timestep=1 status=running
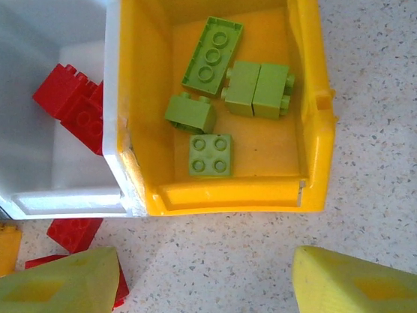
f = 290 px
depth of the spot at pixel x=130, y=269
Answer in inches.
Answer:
About 9.5 inches
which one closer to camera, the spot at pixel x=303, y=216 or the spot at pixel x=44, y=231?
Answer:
The spot at pixel x=303, y=216
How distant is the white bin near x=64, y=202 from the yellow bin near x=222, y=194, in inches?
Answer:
About 4.8 inches
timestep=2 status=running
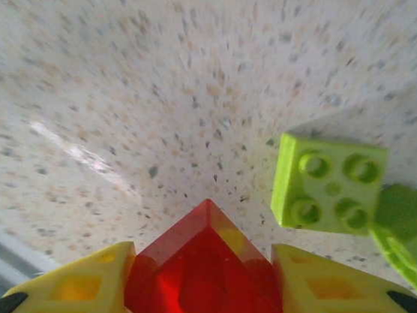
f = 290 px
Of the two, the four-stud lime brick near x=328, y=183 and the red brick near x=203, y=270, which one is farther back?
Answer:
The four-stud lime brick
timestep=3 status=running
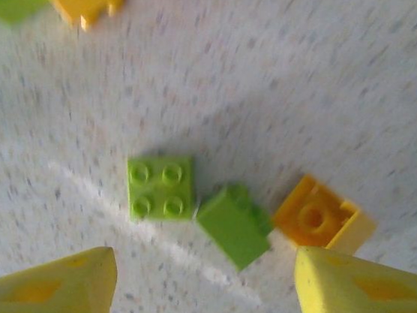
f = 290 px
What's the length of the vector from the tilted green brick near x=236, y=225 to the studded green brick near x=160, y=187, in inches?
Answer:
About 1.6 inches
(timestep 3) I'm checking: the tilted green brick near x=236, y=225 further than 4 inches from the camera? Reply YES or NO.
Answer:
YES
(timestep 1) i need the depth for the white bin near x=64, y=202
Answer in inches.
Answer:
About 8.6 inches
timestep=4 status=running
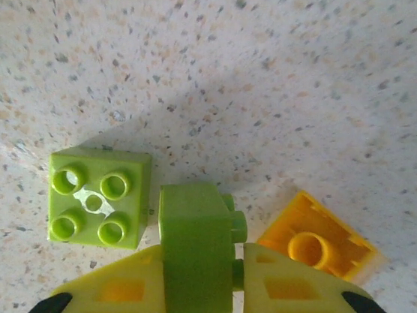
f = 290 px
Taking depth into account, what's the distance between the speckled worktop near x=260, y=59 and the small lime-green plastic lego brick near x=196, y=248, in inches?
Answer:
About 2.9 inches
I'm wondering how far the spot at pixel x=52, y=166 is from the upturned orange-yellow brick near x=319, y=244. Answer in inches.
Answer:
About 3.8 inches
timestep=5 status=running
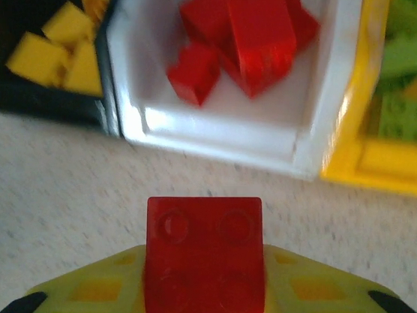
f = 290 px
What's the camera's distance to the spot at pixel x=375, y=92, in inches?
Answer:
About 7.2 inches
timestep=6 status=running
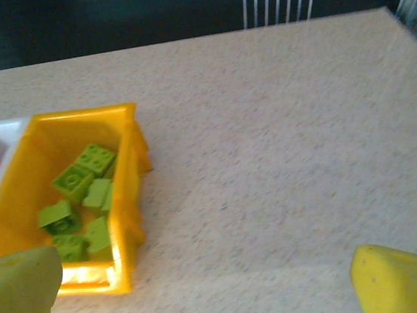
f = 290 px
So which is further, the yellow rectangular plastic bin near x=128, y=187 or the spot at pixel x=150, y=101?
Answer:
The spot at pixel x=150, y=101
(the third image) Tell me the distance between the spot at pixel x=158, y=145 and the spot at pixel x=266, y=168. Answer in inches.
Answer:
About 2.4 inches
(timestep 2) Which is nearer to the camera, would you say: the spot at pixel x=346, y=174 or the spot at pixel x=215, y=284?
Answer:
The spot at pixel x=215, y=284
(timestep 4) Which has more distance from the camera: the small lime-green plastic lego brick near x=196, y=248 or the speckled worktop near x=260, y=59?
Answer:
The speckled worktop
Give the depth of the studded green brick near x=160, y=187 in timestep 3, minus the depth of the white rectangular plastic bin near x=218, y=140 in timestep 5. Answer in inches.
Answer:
-1.1 inches
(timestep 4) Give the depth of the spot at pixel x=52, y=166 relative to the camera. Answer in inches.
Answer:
About 3.8 inches
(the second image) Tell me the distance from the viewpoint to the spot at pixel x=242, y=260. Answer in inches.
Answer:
About 3.0 inches
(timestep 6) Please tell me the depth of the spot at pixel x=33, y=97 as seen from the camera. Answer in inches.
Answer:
About 18.7 inches
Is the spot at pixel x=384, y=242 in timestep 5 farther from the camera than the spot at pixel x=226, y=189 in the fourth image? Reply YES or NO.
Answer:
YES
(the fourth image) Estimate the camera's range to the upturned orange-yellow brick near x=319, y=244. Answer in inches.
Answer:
About 4.1 inches
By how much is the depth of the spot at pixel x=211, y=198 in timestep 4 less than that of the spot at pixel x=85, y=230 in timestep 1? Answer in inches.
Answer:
5.6 inches
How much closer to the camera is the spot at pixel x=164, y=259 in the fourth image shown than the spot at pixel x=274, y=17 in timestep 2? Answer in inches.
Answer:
1.1 inches
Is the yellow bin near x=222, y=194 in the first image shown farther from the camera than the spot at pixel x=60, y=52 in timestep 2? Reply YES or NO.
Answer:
YES
